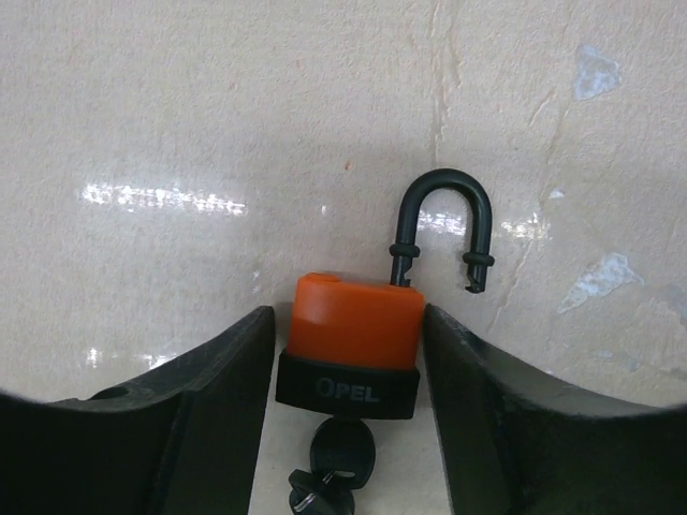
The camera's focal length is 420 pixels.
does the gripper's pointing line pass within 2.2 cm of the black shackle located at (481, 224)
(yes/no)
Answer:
no
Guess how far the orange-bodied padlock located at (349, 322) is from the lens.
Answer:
13.3 cm
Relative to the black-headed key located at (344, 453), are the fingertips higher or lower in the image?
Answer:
higher
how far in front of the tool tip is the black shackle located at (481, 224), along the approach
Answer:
2.0 cm
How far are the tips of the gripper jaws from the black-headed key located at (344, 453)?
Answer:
4.6 cm
